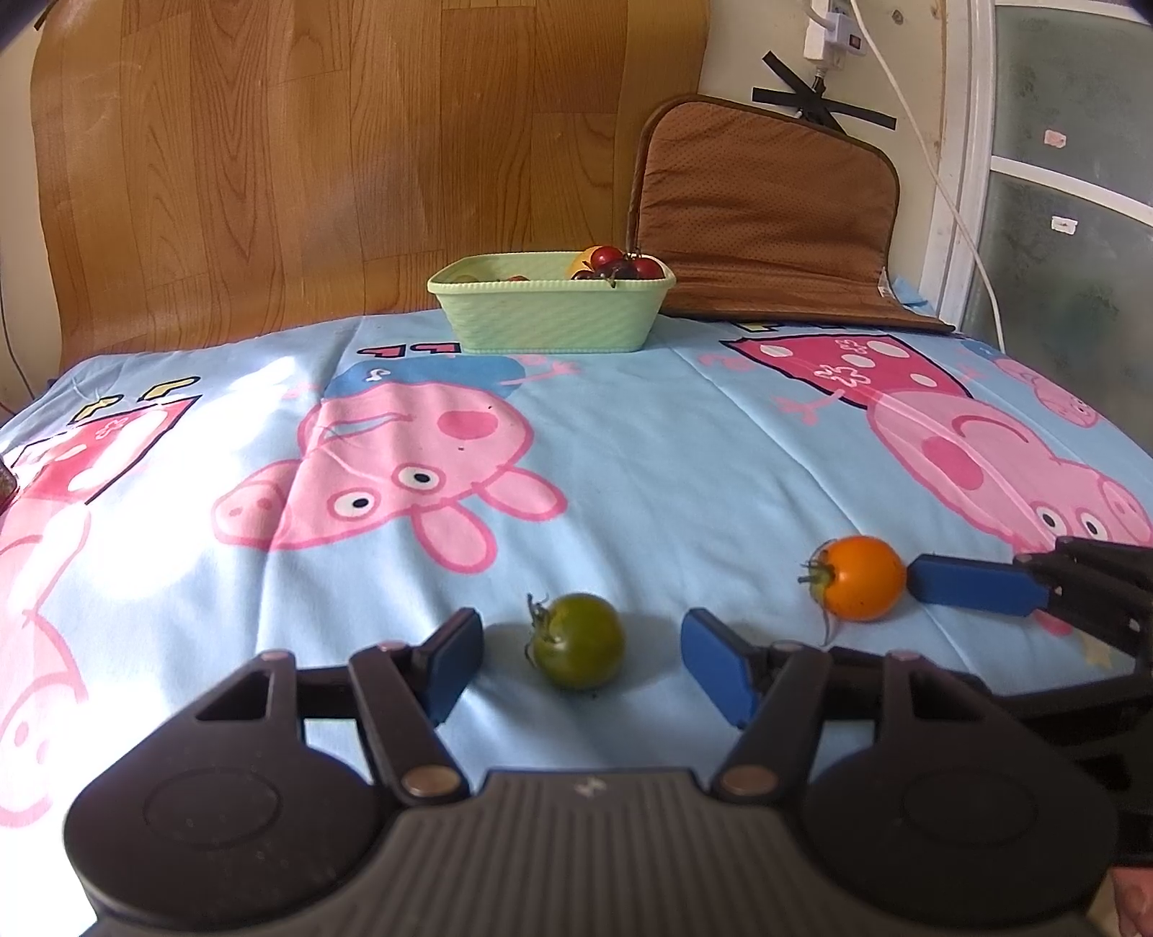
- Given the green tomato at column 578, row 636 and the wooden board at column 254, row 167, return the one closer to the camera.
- The green tomato
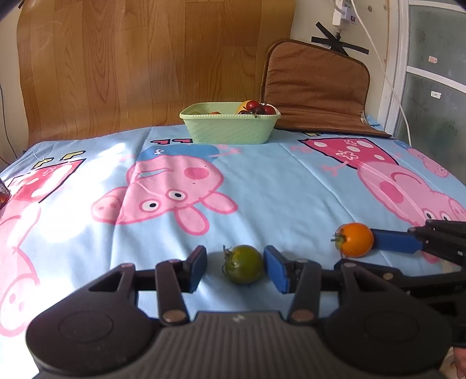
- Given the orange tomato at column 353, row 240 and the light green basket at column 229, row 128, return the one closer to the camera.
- The orange tomato
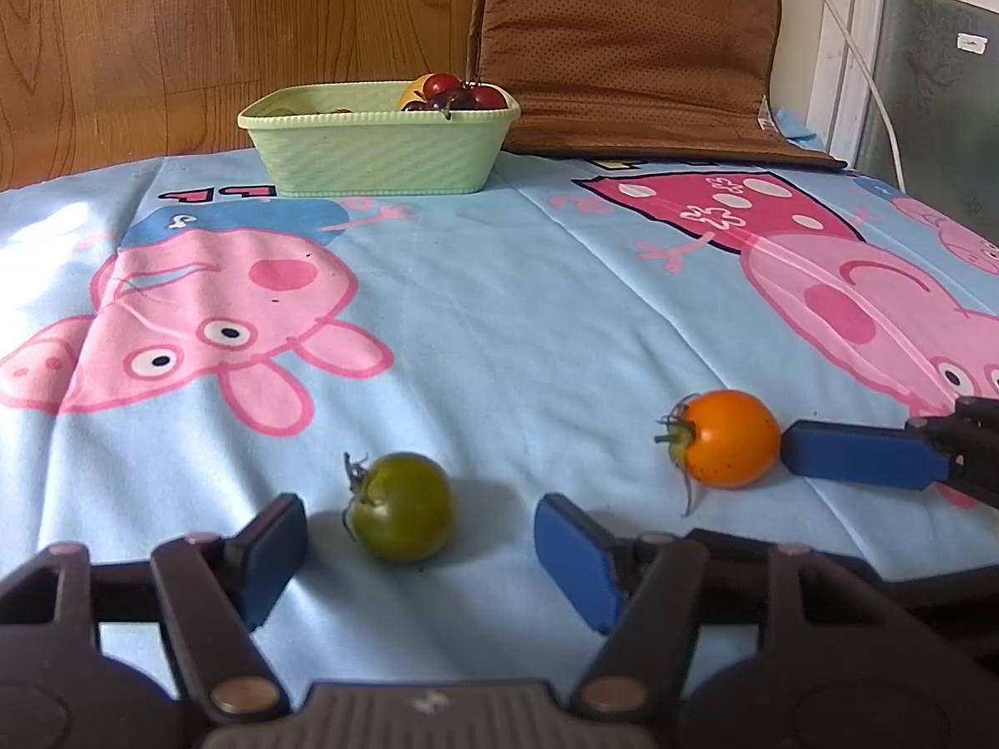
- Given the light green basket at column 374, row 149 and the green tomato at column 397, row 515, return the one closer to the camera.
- The green tomato
